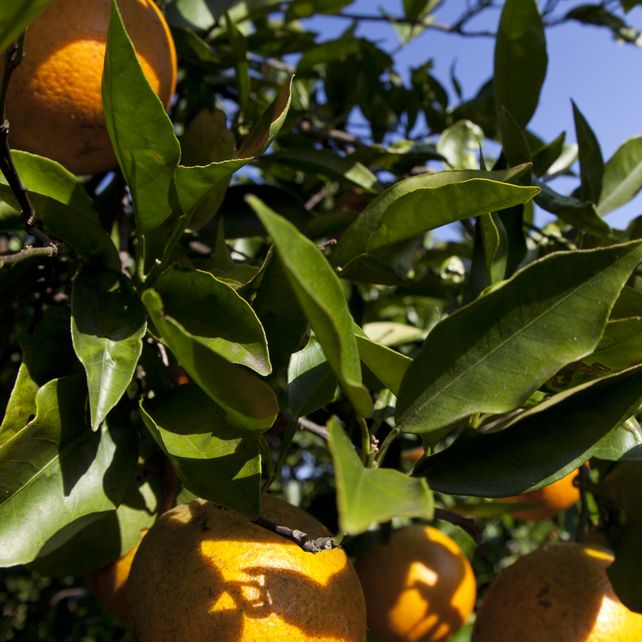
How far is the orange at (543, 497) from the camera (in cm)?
40.4
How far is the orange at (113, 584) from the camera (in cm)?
31.0
